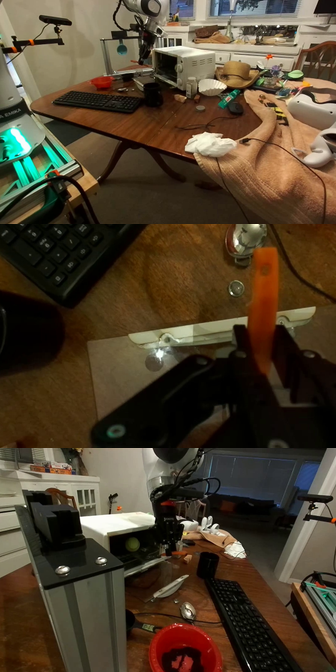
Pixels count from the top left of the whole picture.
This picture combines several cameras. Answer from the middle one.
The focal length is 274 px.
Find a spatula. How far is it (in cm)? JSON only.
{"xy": [264, 302], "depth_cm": 14.9}
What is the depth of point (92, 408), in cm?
30.2
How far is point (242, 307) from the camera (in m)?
0.322
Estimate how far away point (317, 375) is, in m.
0.105
